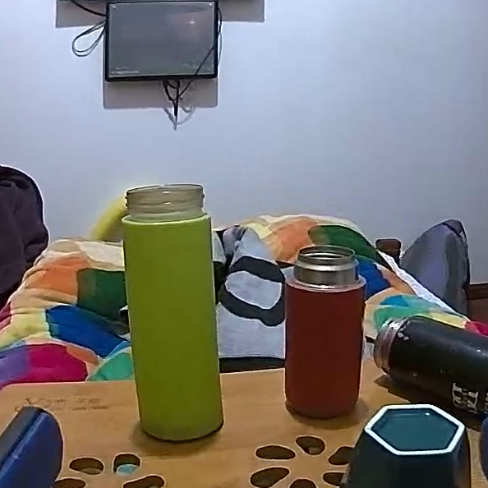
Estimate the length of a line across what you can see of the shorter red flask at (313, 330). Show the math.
Real size ≈ 5.9 cm
Opposite edges: (285, 330), (362, 330)
Size in the image = 362 - 285 = 77 px
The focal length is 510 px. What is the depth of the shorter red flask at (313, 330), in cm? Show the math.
Depth = focal length × real size / size in the image = 510 × 5.9 / 77 = 39.1 cm
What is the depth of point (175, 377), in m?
0.347
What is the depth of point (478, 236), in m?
2.252
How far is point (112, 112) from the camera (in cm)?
174.4
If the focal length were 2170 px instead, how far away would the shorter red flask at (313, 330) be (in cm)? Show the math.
Depth = focal length × real size / size in the image = 2170 × 5.9 / 77 = 166.3 cm
